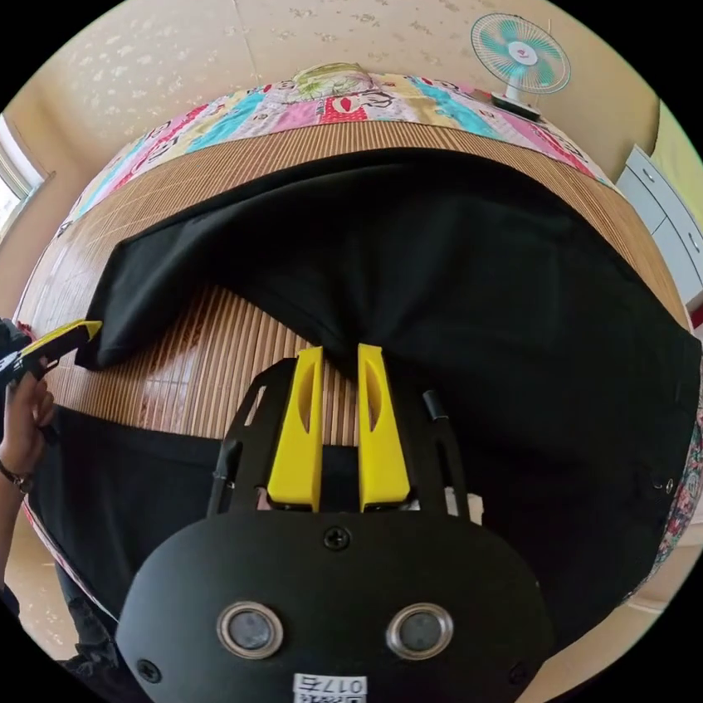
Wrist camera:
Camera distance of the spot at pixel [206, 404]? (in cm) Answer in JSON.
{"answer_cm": 15}

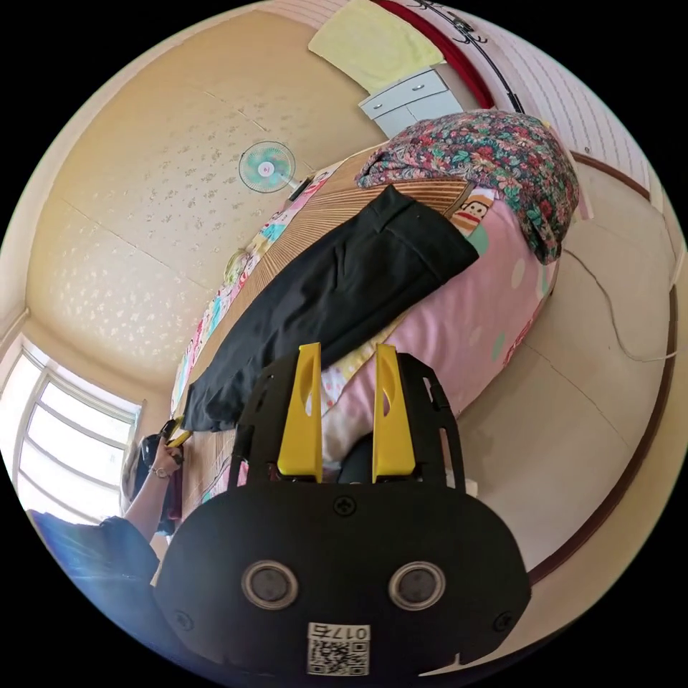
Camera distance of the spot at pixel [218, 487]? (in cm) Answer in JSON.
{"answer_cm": 29}

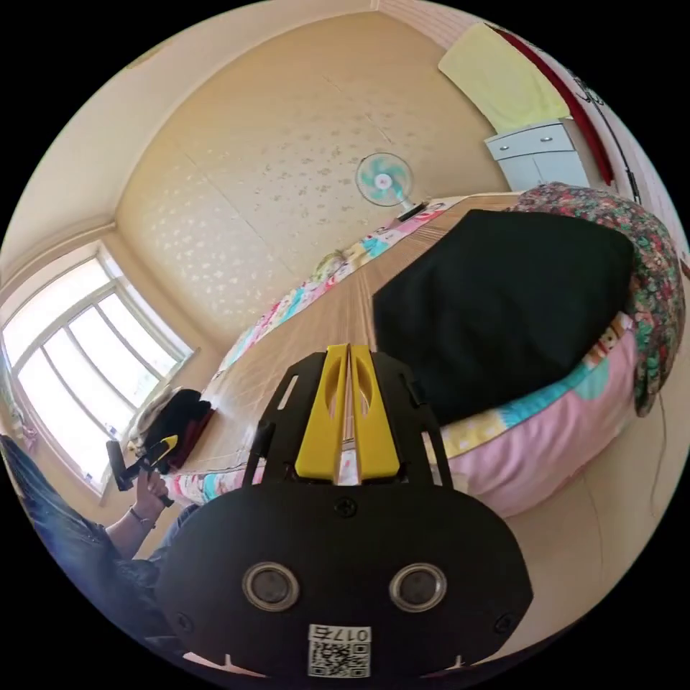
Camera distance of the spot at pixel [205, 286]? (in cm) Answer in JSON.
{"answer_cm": 162}

